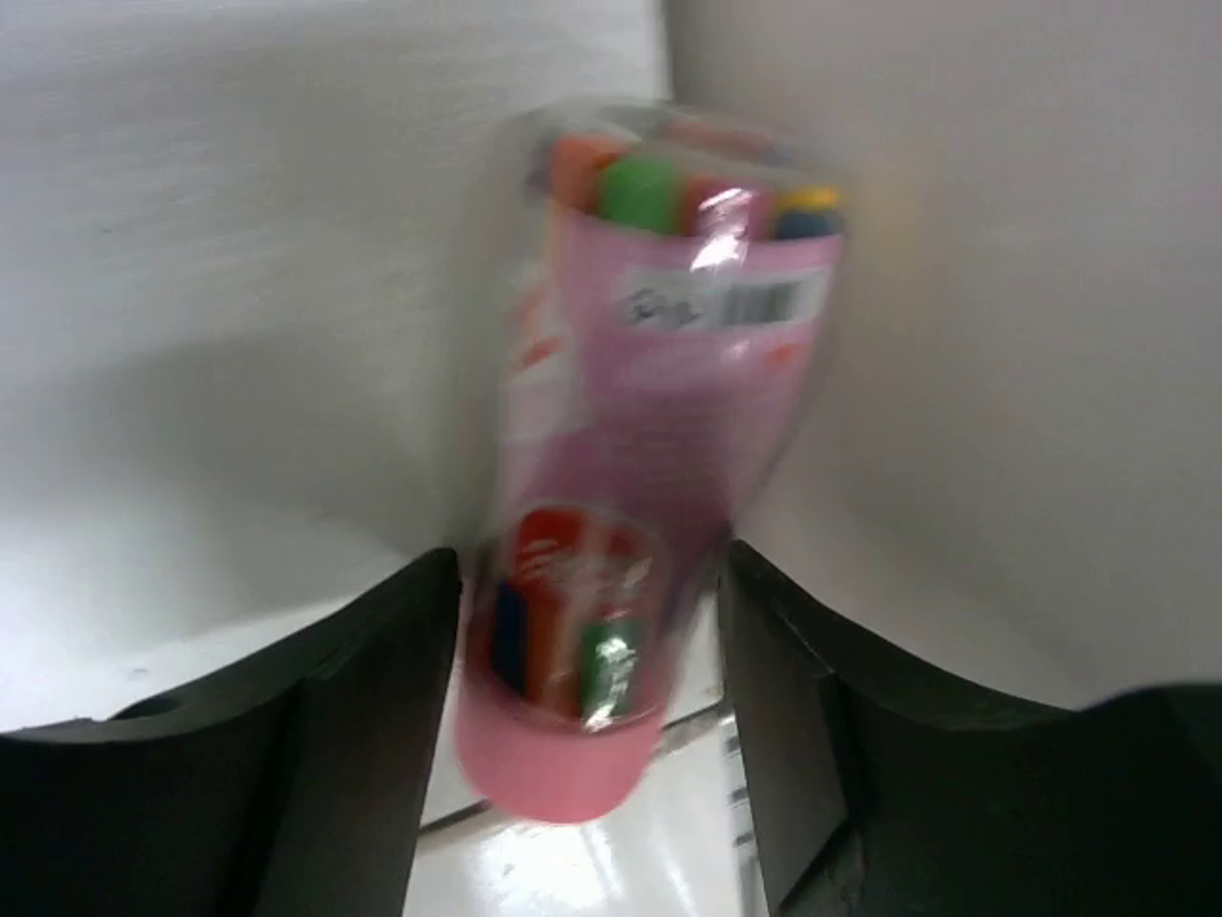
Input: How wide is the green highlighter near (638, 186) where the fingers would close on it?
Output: 1.1 cm, roughly.
